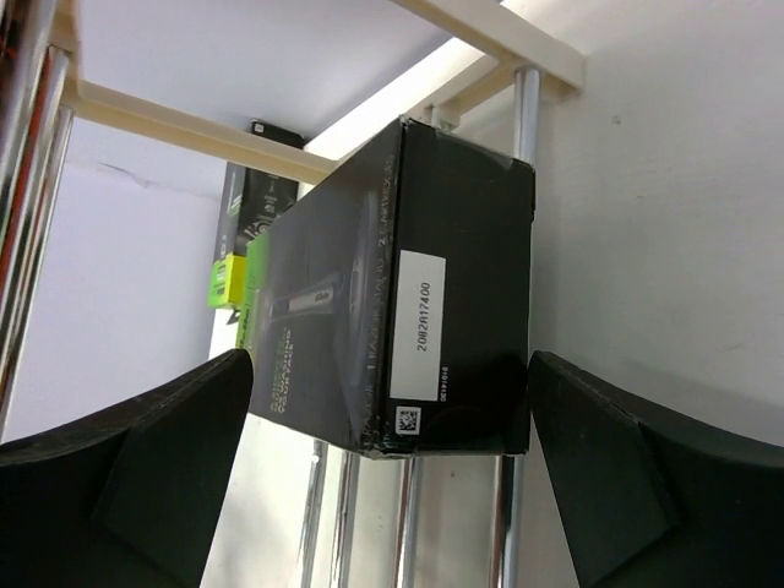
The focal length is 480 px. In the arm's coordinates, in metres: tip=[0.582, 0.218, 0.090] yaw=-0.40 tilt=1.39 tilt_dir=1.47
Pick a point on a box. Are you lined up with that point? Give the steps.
Box: pixel (382, 330)
Spot straight below the gripper: (380, 353)
Gap right in the picture: about 0.018 m
Gap up in the picture: about 0.002 m
Picture right, in the arm's axes = (cos(yaw), sin(yaw)) = (cos(-0.40), sin(-0.40)) = (0.921, -0.389)
Picture up, in the arm's axes = (-sin(yaw), cos(yaw)) = (0.389, 0.921)
Move = gap right * picture right + gap up * picture up = 0.018 * (0.921, -0.389) + 0.002 * (0.389, 0.921) = (0.017, -0.005) m
New position = tip + move = (0.582, 0.218) + (0.017, -0.005) = (0.599, 0.213) m
Distance to move = sqrt(0.017^2 + (-0.005)^2) = 0.018 m
Lined up (within 0.02 m)? 0.018 < 0.02, so yes
